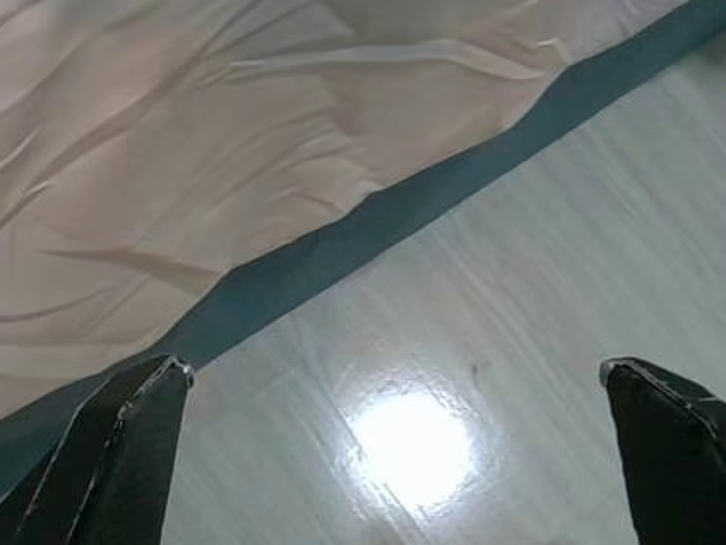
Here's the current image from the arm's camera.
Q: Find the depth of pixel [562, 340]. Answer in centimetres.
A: ~65.5 cm
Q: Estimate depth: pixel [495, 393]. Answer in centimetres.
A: ~62.7 cm
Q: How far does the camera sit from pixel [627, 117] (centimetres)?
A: ~75.8 cm
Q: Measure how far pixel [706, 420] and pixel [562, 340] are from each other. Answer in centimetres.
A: ~59.0 cm
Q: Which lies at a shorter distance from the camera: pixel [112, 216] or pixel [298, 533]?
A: Pixel [112, 216]
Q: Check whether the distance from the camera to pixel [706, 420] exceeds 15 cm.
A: No
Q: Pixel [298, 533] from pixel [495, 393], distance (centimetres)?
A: ~21.2 cm
